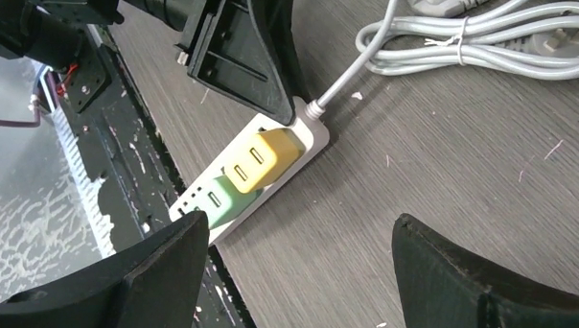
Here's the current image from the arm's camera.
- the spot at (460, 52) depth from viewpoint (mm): 286
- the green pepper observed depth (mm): not in frame
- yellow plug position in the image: (261, 159)
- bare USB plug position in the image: not visible
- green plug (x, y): (216, 198)
